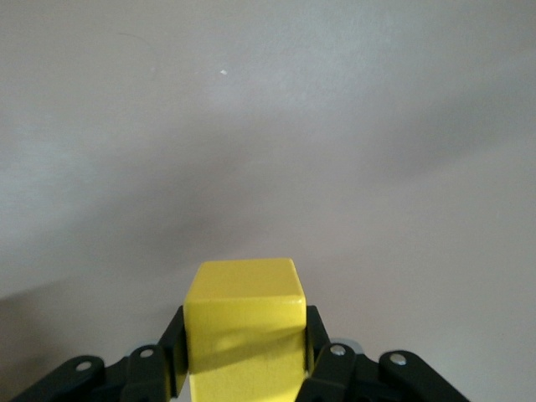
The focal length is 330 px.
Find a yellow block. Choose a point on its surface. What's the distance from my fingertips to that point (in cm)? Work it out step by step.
Where the fingertips would meet: at (248, 320), depth: about 16.4 cm
Yellow block: at (244, 306), depth: about 12.7 cm
Ahead = object depth - fingertip depth = 12.7 - 16.4 = -3.7 cm
Right of the fingertips: about 0.1 cm
Down from the fingertips: about -1.9 cm
Straight-line distance = sqrt(ahead^2 + right^2 + down^2) = sqrt((-3.7)^2 + 0.1^2 + (-1.9)^2) = 4.2 cm
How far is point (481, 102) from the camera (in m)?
0.372
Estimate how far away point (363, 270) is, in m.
0.426
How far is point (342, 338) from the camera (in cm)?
45.5
